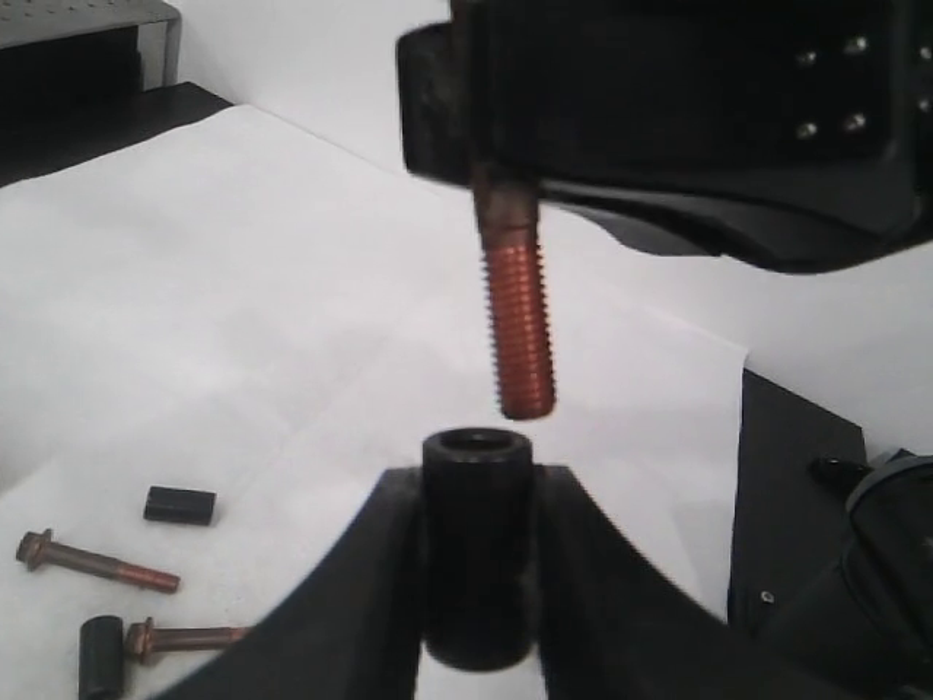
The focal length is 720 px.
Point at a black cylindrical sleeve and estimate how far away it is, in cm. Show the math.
Pixel: (477, 560)
Edge pixels: (478, 428), (478, 671)
Apparent size = 671 − 428 = 243 px
True size ≈ 3.6 cm
Distance = focal length × true size ÷ apparent size = 720 × 3.6 ÷ 243 = 10.7 cm
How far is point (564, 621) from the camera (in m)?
0.086
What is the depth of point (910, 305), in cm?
62.5
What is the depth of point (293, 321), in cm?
53.1
